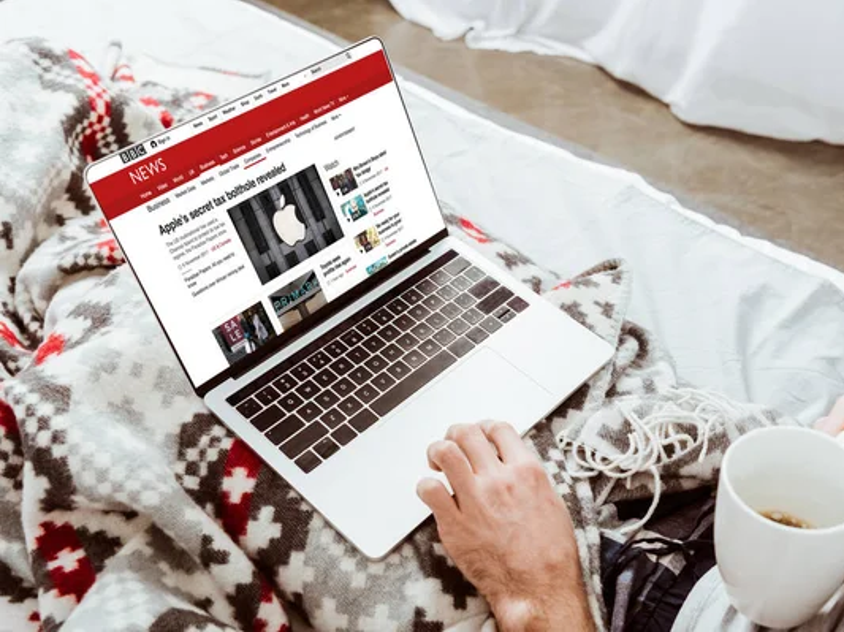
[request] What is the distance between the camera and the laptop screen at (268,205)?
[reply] About 3.9 ft
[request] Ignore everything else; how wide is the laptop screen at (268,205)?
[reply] About 0.9 ft
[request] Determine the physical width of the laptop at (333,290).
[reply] About 0.9 ft
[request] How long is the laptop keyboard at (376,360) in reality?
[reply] About 0.8 ft
